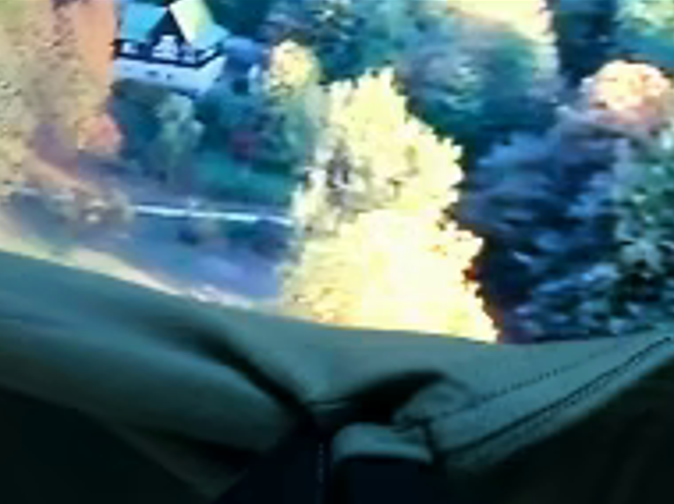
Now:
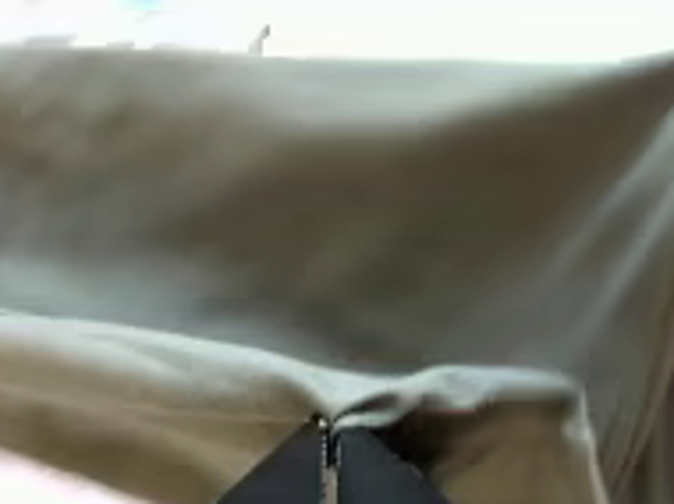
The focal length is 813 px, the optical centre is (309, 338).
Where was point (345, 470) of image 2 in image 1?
on the gripper
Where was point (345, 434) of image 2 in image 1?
on the gripper
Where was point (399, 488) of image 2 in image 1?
on the gripper
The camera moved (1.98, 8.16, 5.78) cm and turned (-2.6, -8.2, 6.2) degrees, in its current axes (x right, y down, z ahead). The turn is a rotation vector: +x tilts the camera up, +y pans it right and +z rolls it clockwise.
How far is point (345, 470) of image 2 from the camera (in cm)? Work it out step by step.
In image 1: it moves with the camera, so can't triangulate
Estimated depth ≈ 13.8 cm
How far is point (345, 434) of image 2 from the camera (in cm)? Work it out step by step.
In image 1: it moves with the camera, so can't triangulate
Estimated depth ≈ 15.2 cm
